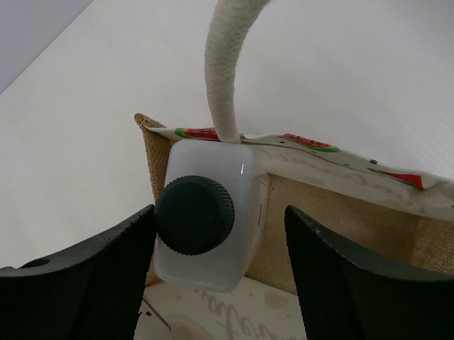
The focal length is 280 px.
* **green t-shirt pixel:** no green t-shirt in this image
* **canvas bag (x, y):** <340, 212>
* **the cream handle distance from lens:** 86 millimeters
